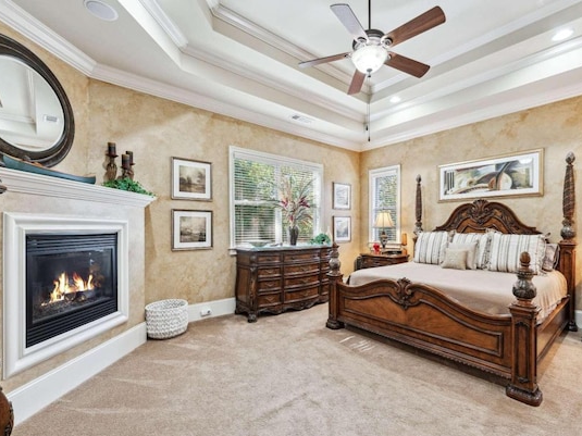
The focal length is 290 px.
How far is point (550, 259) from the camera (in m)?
3.438
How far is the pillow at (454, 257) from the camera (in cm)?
367.6
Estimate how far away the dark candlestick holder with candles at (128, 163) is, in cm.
324.4
